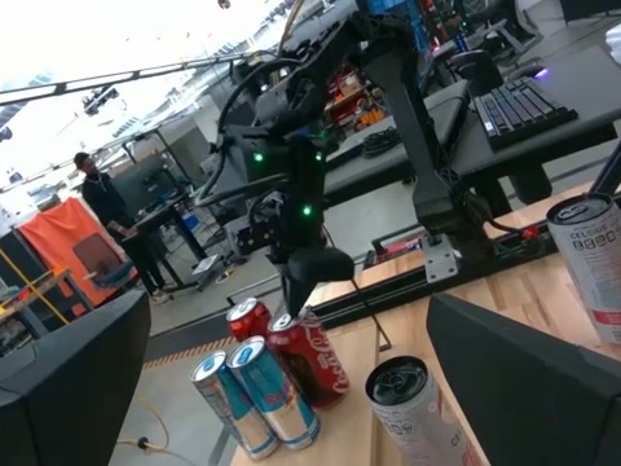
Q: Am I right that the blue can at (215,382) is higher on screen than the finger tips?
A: No.
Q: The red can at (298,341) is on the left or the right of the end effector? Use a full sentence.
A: The side of the gripper that the red can at (298,341) is on is the right.
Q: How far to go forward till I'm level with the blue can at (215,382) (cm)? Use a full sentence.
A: The blue can at (215,382) lies ahead of the gripper tips, along the gripper axis, by 30.6 centimetres.
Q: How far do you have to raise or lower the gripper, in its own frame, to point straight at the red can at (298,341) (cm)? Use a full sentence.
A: The TCP, moving up or down in gripper coordinates to center on the red can at (298,341), needs to go 23.8 centimetres down.
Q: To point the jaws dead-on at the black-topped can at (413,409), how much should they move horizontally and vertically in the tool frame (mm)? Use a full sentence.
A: The alignment correction needed for the black-topped can at (413,409) in gripper coordinates is 114 millimetres to the right and 181 millimetres down.
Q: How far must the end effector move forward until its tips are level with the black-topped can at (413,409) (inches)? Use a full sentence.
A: To be level with the black-topped can at (413,409), the gripper must still advance 6.4 inches.
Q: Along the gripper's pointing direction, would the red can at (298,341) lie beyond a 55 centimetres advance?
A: no
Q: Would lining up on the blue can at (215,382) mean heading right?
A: no
